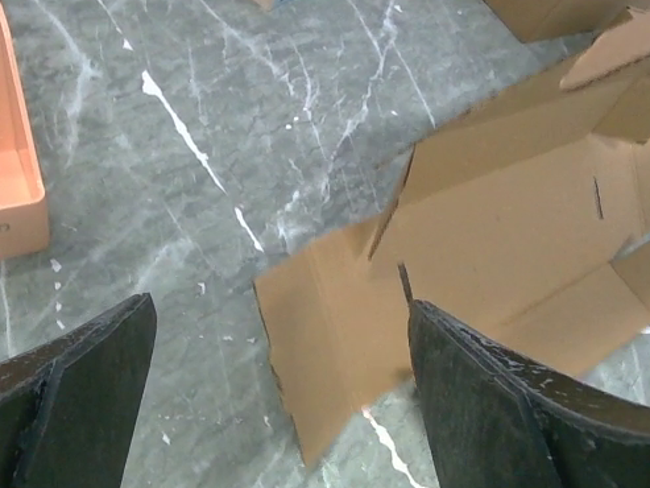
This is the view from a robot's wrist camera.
Give the depth of the point at <547, 156> relative to the camera. No need to be exact. Don't use digits. thirty-three centimetres
Find the depth of the point at <636, 380>. No need to be exact. Don't use digits. thirty-five centimetres
From the camera's point of view, how much farther is the point at <497, 46> than the point at <208, 7>? No need to be exact. Don't use digits. thirteen centimetres
Tell me which of the point at <439, 201> and the point at <582, 321> is more distant from the lens. the point at <582, 321>
The point at <439, 201> to the point at <260, 166>, how far? No need to be exact. Don't use digits. eleven centimetres
